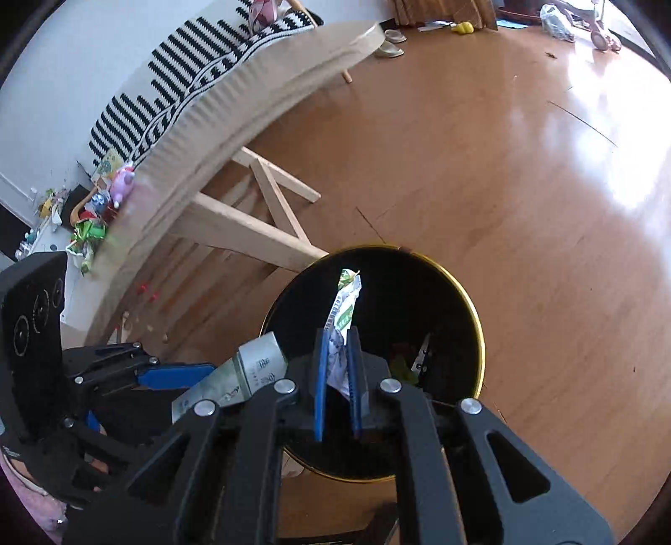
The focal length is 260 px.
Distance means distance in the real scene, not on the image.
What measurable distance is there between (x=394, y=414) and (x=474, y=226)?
0.533m

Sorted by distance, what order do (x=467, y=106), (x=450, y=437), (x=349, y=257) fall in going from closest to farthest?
(x=450, y=437), (x=349, y=257), (x=467, y=106)

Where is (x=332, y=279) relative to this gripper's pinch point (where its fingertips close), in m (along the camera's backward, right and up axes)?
(-0.177, -0.006, 0.033)

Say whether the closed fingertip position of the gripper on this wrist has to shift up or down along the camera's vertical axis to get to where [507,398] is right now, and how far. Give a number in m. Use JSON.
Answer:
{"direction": "down", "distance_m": 0.177}

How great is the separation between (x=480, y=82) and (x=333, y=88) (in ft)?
2.508

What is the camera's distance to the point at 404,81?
86.1 centimetres

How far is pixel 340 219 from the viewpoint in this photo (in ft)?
2.191

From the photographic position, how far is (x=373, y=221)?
617 mm

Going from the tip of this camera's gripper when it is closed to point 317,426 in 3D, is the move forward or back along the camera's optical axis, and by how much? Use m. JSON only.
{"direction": "back", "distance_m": 0.065}

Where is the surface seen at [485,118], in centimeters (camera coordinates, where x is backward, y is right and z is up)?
(-59.7, 46.5, 49.3)

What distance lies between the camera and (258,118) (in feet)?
0.463

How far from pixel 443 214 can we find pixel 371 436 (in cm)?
56.1

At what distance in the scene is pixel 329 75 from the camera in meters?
0.138

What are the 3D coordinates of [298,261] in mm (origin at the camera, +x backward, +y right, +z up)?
(-333, -49, 19)

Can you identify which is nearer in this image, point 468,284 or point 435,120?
point 468,284

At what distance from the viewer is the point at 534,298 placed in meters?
0.379

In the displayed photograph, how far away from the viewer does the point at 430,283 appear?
245mm

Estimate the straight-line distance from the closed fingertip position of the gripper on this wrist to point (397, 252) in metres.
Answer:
0.151

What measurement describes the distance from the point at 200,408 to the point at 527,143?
2.718 ft

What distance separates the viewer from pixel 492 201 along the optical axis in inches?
19.51

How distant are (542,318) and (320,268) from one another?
16.15 inches

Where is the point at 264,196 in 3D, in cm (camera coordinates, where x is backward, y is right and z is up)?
(-39.6, -11.7, 12.9)

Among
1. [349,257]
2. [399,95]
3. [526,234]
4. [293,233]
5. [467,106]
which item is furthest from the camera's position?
[399,95]

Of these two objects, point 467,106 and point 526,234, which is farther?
point 467,106

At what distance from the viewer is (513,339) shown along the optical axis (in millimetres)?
374

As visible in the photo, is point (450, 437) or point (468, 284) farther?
point (468, 284)

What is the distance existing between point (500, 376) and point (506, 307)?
12.7cm
